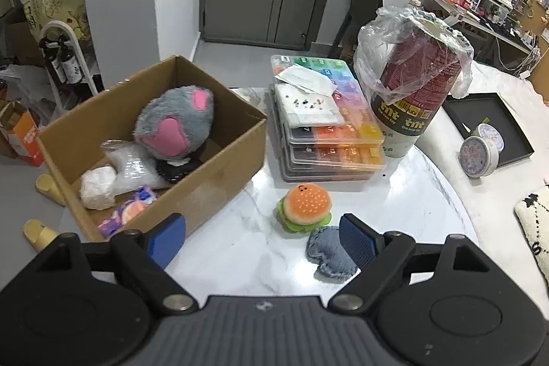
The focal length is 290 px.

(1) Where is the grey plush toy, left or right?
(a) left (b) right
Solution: (a) left
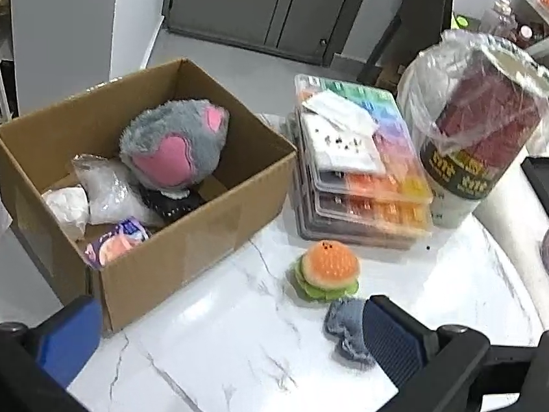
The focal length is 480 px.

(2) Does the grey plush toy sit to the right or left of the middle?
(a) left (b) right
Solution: (a) left
